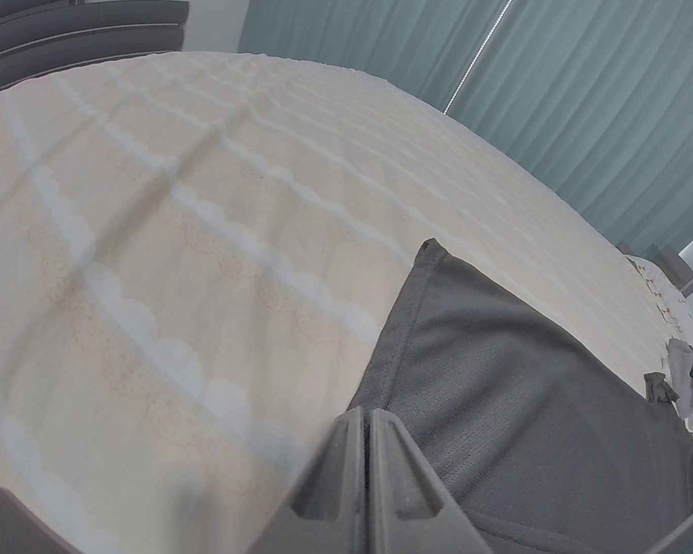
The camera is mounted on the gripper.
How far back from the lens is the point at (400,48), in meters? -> 1.147 meters.
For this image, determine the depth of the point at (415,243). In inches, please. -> 8.5 inches.
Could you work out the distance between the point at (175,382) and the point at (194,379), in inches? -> 0.3 inches.
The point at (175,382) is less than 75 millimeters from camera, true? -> No.
